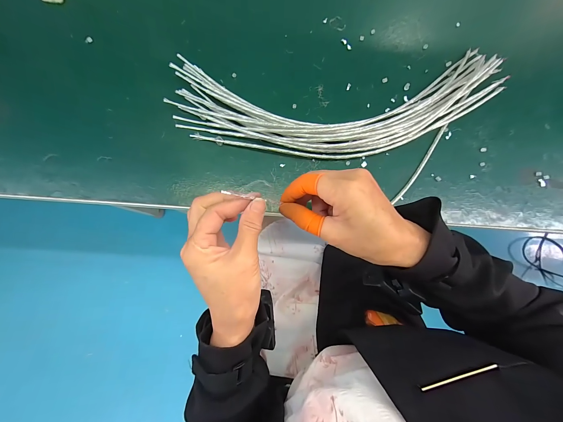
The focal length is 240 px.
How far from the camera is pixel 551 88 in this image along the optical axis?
1.194 ft

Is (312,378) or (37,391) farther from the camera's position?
(37,391)

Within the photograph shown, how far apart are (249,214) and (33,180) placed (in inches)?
11.75

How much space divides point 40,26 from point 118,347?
153.5 centimetres

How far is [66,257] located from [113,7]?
4.500 feet

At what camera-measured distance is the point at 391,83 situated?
35.5 cm

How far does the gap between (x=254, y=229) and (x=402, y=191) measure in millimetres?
226

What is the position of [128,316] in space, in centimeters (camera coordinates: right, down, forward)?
(-86.9, 60.3, 138.5)

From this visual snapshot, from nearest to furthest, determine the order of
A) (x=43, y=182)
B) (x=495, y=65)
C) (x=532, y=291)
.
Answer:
(x=532, y=291) → (x=43, y=182) → (x=495, y=65)

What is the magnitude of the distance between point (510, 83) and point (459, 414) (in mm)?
436

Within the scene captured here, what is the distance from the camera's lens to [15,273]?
1.153 metres

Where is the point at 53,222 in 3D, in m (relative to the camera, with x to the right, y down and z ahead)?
(-1.124, 0.056, 1.199)

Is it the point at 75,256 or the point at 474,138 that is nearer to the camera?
the point at 474,138

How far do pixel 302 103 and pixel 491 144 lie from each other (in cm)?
28.0

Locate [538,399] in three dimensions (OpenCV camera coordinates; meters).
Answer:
(0.168, 0.123, 0.159)

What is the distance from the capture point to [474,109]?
0.347 meters

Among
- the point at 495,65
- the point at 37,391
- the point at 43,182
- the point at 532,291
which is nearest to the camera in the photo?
the point at 532,291

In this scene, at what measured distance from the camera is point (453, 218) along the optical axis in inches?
12.95

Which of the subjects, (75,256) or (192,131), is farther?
(75,256)

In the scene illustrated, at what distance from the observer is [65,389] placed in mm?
1204

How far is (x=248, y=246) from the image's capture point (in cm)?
20.8

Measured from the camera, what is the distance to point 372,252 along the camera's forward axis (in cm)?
20.8

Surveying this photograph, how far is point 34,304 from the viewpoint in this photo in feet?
3.911
